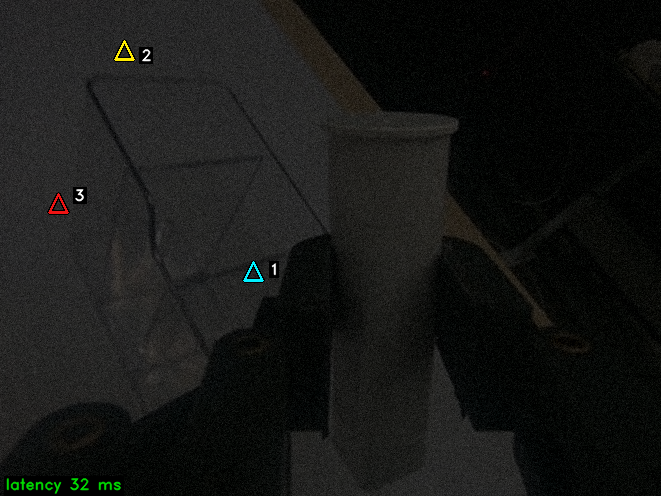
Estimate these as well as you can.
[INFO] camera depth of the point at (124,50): 35.2 cm
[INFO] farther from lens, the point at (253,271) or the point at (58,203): the point at (58,203)
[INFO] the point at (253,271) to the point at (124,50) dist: 24.7 cm
